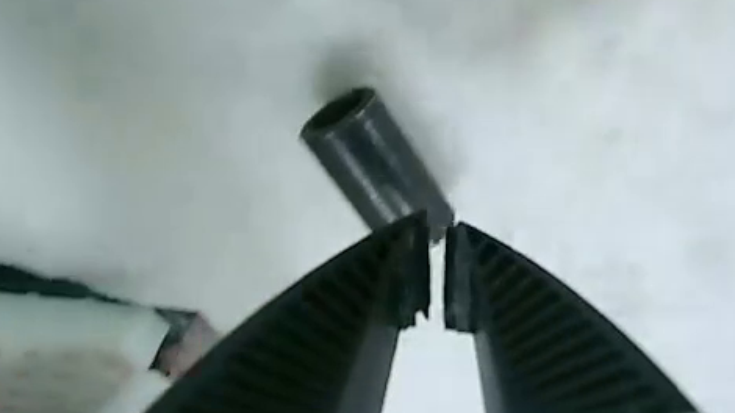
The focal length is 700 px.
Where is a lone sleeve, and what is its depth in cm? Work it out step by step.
Position in the image: (371, 158)
Opposite edges: (346, 195), (414, 150)
Size in the image = sqrt((414 - 346)**2 + (195 - 150)**2) = 82 px
True size ~ 1.7 cm
Distance = focal length * true size / size in the image = 700 * 1.7 / 82 = 14.5 cm
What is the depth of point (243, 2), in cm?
14.7
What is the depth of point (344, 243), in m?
0.18
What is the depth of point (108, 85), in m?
0.16
